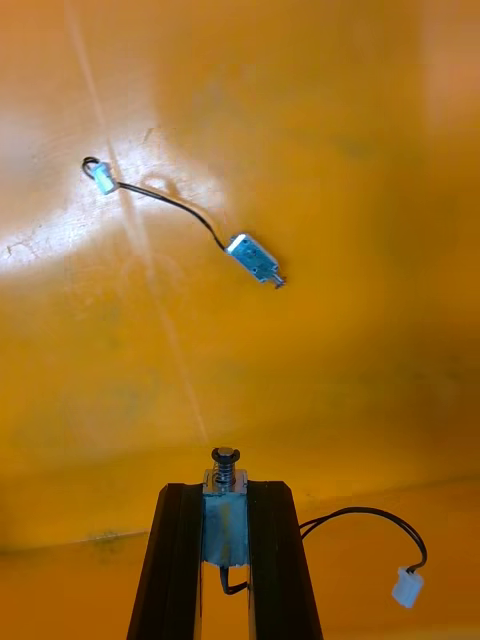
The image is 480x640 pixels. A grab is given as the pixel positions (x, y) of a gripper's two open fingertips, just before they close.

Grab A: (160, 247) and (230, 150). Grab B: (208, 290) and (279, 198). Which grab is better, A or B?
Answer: B

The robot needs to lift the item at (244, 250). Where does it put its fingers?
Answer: [[233, 288], [287, 229]]

